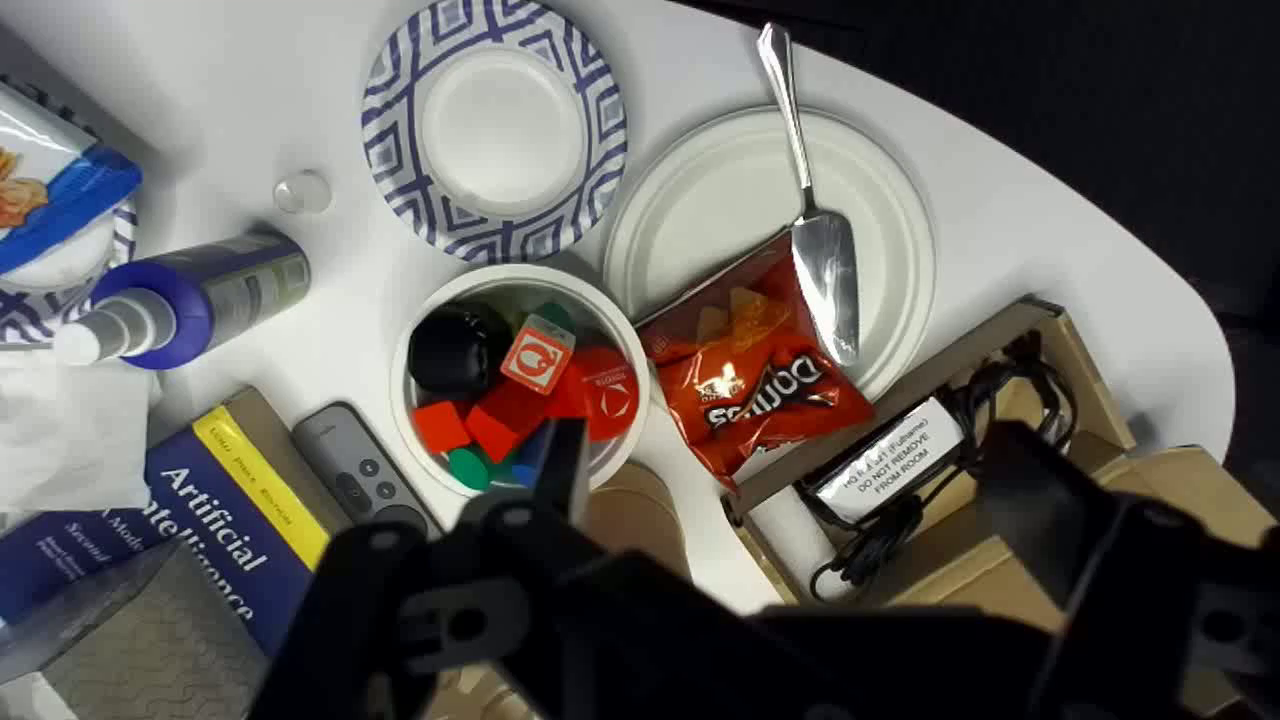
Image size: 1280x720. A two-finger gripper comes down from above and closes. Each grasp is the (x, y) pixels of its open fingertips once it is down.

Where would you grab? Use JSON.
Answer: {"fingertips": [[110, 243], [148, 401]]}

